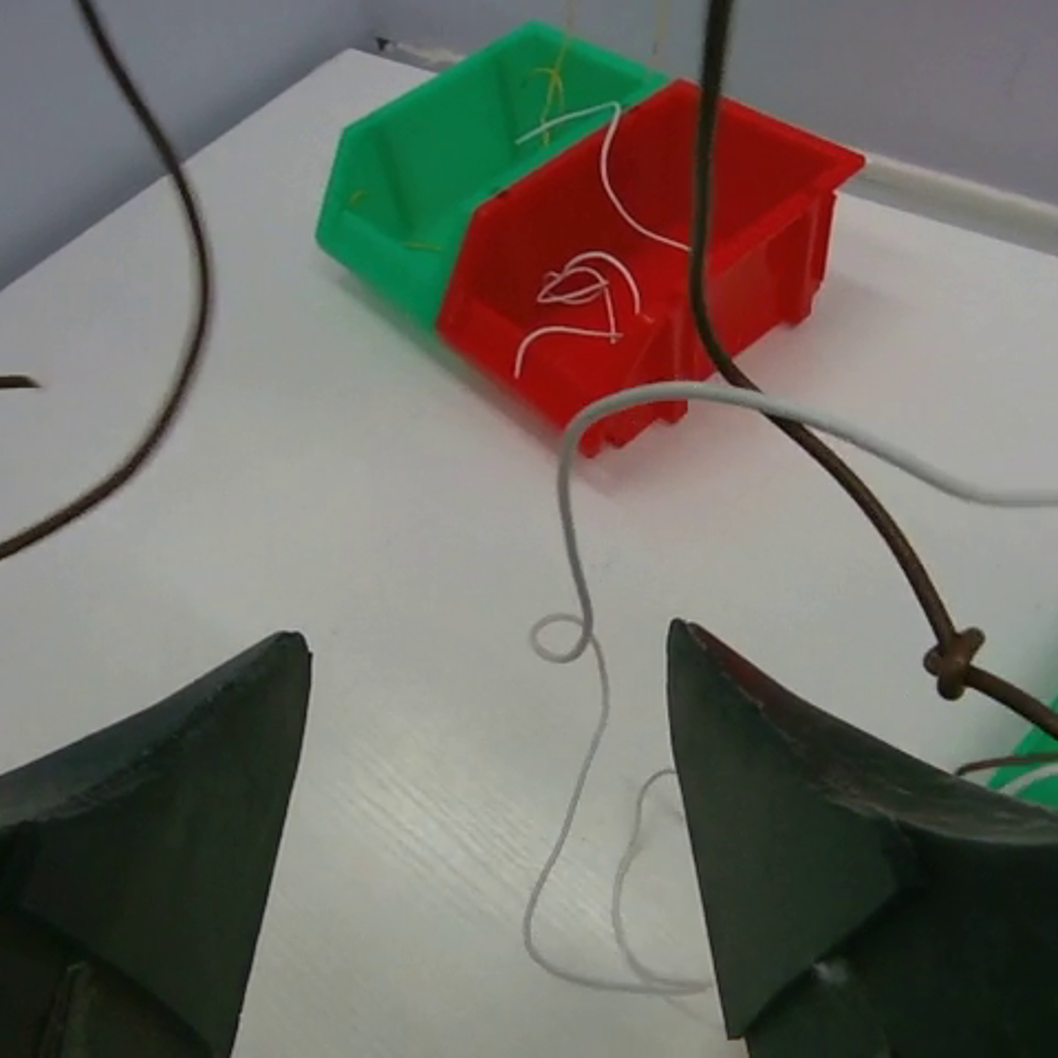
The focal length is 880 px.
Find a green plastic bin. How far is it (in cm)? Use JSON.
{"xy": [435, 153], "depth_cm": 51.8}
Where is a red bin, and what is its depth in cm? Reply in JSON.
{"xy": [779, 181], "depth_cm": 42.7}
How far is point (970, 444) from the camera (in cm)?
38.9
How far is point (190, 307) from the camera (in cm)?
54.3
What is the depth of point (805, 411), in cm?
40.4
